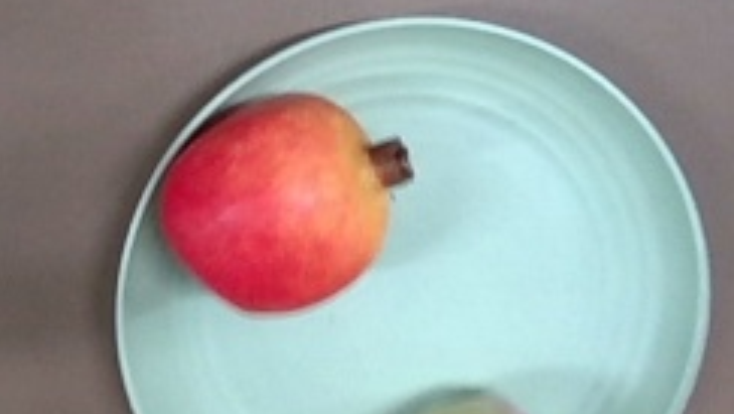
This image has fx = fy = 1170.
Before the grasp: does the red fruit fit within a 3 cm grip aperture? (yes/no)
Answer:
no
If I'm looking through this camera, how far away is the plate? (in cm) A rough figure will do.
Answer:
46
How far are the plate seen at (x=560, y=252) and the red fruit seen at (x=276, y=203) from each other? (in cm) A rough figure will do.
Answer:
13
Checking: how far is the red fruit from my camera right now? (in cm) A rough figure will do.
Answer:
40
